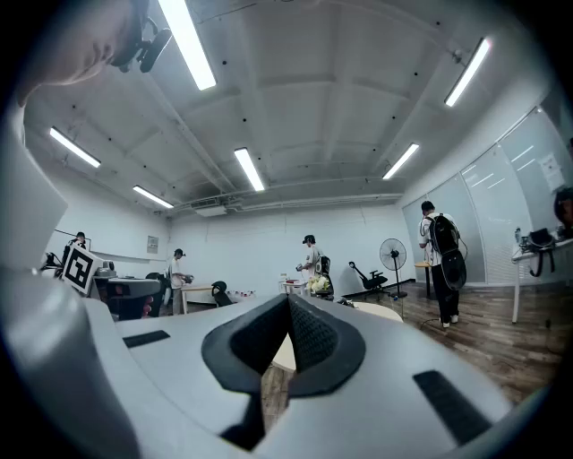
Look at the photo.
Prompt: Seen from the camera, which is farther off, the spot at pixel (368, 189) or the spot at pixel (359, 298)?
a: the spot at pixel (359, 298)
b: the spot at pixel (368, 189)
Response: b

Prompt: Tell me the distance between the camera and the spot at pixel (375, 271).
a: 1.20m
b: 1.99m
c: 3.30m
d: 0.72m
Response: c

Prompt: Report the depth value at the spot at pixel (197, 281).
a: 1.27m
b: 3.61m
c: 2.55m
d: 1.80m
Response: b

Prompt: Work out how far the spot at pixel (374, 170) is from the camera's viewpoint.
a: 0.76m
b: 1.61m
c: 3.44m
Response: c

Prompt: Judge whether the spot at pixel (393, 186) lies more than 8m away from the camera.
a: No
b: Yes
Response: a

